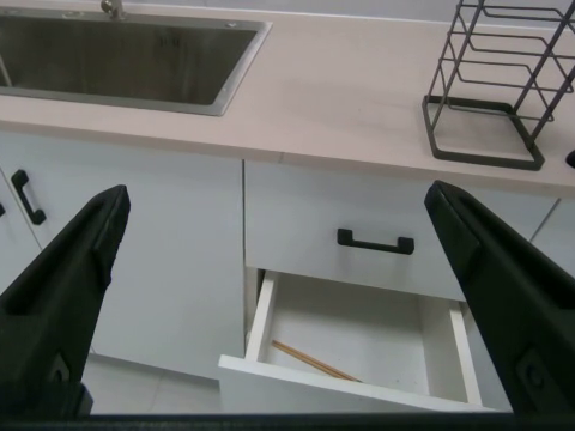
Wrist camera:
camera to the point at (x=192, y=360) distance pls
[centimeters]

85.7 cm

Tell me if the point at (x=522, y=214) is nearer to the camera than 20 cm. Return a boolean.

False

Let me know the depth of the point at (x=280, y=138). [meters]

0.487 m

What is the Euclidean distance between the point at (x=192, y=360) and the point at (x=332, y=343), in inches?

13.1 in

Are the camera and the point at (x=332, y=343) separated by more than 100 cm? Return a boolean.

False

